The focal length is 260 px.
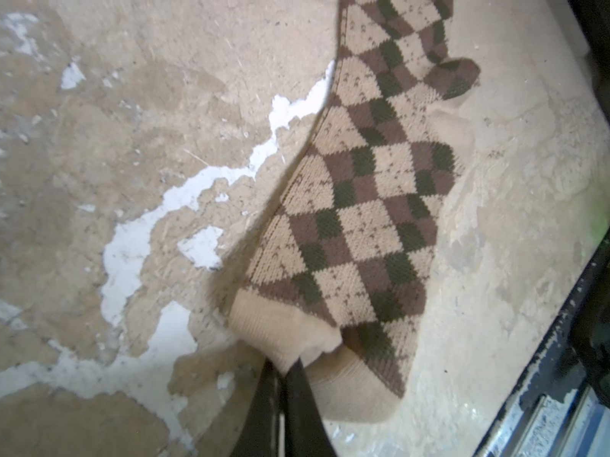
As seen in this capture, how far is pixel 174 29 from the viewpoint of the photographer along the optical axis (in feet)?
0.31

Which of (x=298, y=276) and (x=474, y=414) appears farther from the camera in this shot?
(x=474, y=414)

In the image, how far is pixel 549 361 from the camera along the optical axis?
0.585 ft

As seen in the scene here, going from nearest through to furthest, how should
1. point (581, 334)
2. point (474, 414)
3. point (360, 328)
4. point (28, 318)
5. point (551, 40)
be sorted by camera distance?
1. point (28, 318)
2. point (360, 328)
3. point (474, 414)
4. point (581, 334)
5. point (551, 40)

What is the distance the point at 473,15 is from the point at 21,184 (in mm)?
269

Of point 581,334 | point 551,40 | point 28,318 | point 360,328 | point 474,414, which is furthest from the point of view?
point 551,40

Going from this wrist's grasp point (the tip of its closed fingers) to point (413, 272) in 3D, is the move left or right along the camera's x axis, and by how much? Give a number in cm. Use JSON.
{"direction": "right", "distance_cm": 5.7}

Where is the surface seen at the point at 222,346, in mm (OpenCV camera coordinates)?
(-30, 40, 91)

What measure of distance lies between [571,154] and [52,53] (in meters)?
0.34

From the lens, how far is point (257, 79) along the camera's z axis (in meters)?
0.11

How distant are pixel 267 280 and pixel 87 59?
0.313 feet

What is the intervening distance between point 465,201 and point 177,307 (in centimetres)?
16.4

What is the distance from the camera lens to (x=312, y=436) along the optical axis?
6.1 cm

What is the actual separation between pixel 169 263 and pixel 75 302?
0.093 feet

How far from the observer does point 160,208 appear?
8.7cm

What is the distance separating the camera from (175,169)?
90 mm

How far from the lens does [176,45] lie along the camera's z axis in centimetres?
9.5

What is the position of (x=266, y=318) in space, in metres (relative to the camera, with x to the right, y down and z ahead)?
(-0.014, 0.030, 0.092)

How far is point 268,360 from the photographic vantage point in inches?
3.50

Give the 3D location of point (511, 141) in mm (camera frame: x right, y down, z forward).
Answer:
(143, -57, 192)

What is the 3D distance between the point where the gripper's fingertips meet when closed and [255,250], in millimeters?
43

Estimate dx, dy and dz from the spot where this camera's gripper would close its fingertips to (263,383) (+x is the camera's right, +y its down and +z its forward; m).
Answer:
(-0.005, -0.005, -0.018)

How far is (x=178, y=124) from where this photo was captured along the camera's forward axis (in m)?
0.09

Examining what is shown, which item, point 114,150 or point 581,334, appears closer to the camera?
point 114,150

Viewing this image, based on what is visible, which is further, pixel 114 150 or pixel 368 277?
pixel 368 277

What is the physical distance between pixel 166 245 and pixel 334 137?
0.08 m

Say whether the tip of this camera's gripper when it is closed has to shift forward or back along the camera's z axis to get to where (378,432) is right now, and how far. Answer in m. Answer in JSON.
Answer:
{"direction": "forward", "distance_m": 0.022}
